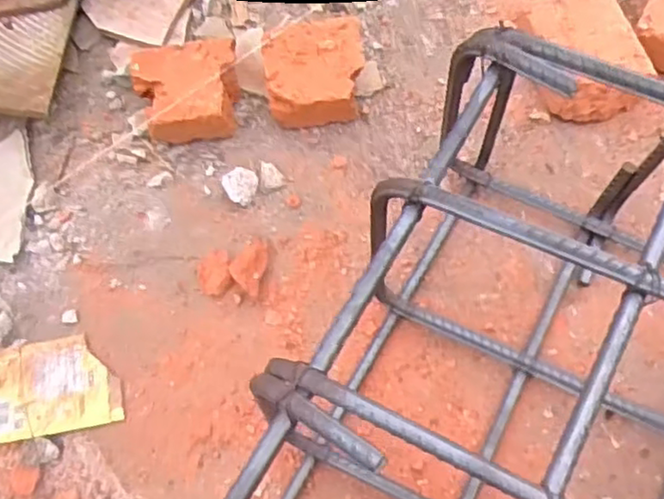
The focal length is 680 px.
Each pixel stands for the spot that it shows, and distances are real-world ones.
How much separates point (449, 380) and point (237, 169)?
238mm

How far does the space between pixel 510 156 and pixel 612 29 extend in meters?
0.134

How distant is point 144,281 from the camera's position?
1.789ft

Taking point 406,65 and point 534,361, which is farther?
point 406,65

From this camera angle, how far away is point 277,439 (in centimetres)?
30.9

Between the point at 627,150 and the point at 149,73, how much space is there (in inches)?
16.07

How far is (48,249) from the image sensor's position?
0.547 m

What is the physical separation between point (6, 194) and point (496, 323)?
0.404 m

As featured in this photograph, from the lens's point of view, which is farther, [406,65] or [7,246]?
[406,65]

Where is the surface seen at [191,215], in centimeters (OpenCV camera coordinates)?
(-11.6, -2.8, 56.1)

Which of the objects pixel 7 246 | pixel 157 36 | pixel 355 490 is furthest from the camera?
pixel 157 36

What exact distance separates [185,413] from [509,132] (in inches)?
13.86

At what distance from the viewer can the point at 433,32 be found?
2.064 feet

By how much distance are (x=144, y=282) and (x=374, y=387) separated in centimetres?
20.1

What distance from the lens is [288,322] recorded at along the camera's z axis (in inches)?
20.86

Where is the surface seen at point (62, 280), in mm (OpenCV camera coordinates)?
(-215, 24, 541)

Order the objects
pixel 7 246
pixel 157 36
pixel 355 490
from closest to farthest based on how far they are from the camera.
pixel 355 490 → pixel 7 246 → pixel 157 36

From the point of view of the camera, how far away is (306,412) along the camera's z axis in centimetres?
30.3

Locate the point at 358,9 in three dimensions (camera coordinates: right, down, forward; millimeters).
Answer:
(25, -226, 640)

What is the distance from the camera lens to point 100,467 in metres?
0.492

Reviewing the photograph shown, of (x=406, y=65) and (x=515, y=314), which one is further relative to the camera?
(x=406, y=65)

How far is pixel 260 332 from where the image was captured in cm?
52.9

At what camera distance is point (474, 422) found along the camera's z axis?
49.9 centimetres
